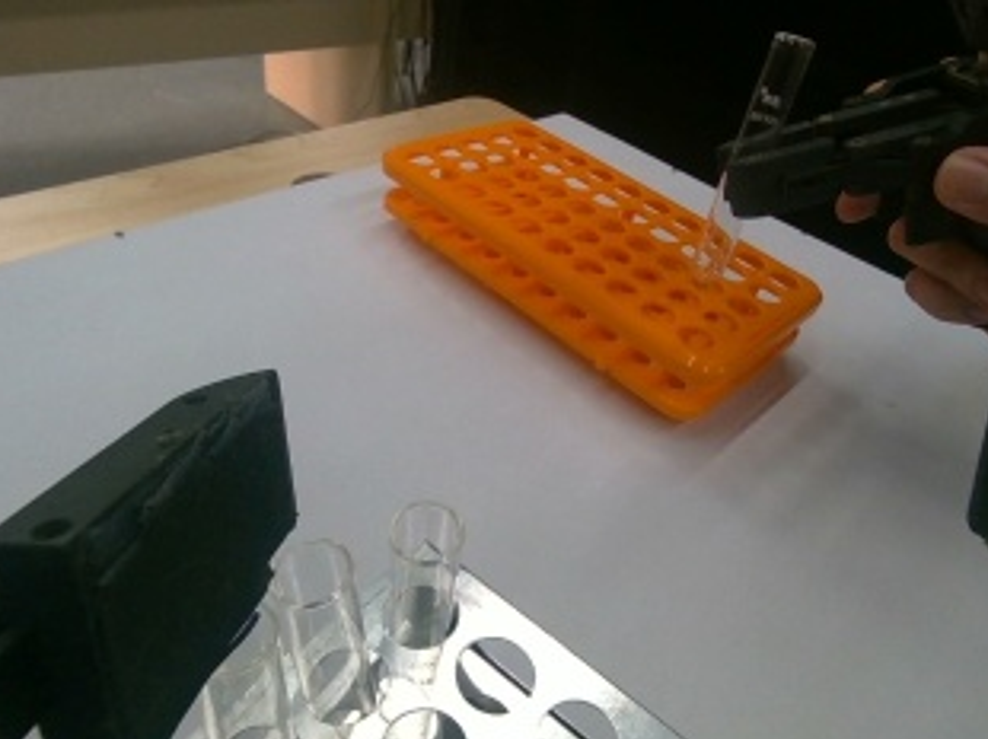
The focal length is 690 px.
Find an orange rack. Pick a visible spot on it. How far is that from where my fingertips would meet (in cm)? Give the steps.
Where the fingertips would meet: pixel (618, 394), depth ≈ 11.2 cm
Orange rack: pixel (546, 224), depth ≈ 37.7 cm
Forward = object depth - fingertip depth = 37.7 - 11.2 = 26.5 cm
Right of the fingertips ≈ -1.6 cm
Down from the fingertips ≈ -8.8 cm
Total distance = √(forward² + right² + down²) = √(26.5² + (-1.6)² + (-8.8)²) = 28.0 cm
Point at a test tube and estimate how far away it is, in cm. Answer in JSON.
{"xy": [788, 49], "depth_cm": 24.4}
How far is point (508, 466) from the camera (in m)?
0.307
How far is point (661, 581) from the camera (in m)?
0.275
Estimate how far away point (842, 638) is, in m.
0.270
